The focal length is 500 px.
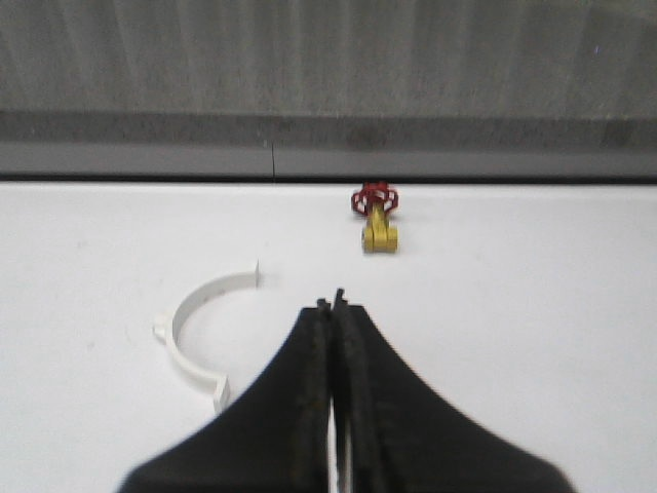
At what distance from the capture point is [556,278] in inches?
18.81

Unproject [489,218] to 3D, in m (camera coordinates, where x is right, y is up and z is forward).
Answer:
(0.176, 0.006, 0.556)

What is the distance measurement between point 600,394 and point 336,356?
342 mm

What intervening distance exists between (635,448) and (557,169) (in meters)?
0.344

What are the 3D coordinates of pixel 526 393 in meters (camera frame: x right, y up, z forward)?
(0.146, -0.127, 0.377)

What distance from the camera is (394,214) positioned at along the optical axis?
0.563m

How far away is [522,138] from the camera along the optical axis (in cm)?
57.1

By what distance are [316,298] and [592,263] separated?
0.274 m

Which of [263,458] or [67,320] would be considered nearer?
[263,458]

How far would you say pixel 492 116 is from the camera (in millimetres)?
555

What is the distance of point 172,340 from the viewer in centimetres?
39.4

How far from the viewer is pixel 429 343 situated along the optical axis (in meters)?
0.415

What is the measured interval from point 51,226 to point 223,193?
18.1 cm

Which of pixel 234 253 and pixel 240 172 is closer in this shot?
pixel 234 253

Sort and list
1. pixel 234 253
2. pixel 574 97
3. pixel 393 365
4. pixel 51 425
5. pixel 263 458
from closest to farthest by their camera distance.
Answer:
pixel 263 458 < pixel 393 365 < pixel 51 425 < pixel 234 253 < pixel 574 97

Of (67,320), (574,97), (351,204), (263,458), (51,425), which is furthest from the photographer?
(574,97)

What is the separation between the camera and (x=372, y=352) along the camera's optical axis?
0.323 feet

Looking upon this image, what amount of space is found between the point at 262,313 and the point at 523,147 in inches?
13.95

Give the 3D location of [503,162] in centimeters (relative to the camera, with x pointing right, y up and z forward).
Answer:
(20.5, 7.2, 59.4)

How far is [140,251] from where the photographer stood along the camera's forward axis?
1.653 feet

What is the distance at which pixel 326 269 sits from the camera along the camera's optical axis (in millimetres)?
486

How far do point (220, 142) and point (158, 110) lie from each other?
0.238 feet

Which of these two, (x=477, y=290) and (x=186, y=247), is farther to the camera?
(x=186, y=247)
